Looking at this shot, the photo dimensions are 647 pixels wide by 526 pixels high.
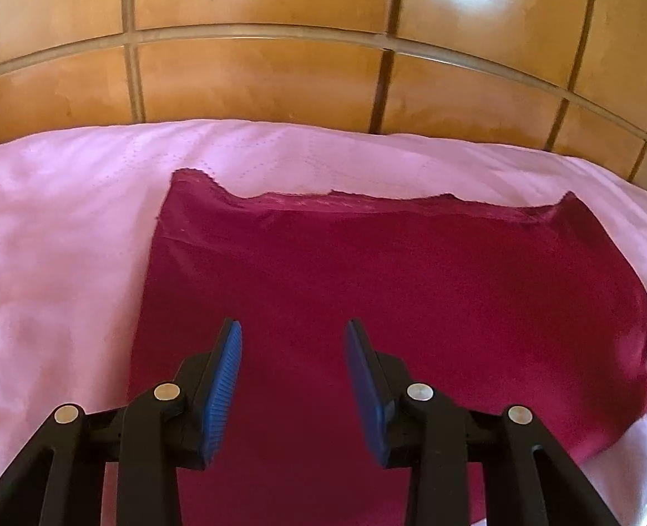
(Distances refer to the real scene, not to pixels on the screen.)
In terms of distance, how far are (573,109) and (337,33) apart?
499 mm

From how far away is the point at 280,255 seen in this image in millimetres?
223

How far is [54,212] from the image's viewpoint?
0.845 feet

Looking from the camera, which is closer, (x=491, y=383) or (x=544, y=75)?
(x=491, y=383)

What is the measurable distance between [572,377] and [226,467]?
0.219m

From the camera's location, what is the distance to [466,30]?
41.1 cm

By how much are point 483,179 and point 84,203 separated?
0.457m

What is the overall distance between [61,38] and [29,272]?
0.397 meters

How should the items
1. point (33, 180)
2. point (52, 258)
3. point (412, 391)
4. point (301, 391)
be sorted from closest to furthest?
point (412, 391), point (301, 391), point (52, 258), point (33, 180)

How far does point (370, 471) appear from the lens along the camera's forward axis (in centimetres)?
14.1

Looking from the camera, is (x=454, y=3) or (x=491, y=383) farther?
(x=454, y=3)

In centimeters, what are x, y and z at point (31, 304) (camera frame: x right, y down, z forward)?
(-21.2, 3.5, 18.5)

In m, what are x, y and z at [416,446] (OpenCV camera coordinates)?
(0.022, 0.043, 0.070)

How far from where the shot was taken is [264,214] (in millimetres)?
243

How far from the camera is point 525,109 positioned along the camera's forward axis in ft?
1.670

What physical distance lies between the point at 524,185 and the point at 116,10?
62.0cm

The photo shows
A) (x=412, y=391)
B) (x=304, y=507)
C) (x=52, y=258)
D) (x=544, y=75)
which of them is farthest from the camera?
(x=544, y=75)

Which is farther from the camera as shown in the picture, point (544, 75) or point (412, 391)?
point (544, 75)

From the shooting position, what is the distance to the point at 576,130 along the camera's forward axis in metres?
0.541

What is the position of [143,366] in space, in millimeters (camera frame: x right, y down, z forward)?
(-92, 56, 157)

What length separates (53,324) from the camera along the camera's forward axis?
0.588 ft

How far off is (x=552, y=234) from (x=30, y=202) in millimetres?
537

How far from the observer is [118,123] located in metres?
0.444
